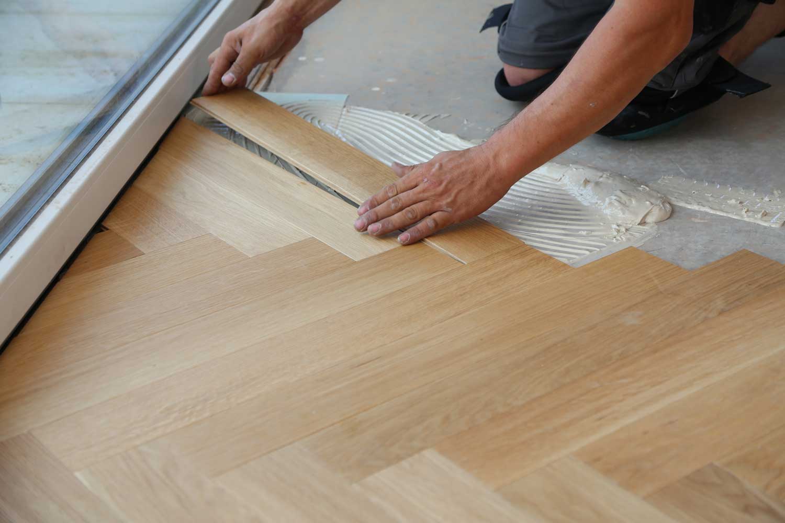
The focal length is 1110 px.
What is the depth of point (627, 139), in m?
1.803
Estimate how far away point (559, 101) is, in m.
1.434
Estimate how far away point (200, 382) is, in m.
1.259
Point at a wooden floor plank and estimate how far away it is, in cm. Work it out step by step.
Position in the image: (378, 367)
Endpoints: (182, 454), (641, 254)
Apparent size = sqrt((641 - 182)^2 + (454 - 254)^2) = 501 px
True size ≈ 57.0 cm
Depth = focal length * true size / apparent size = 1110 * 57.0 / 501 = 126.3 cm
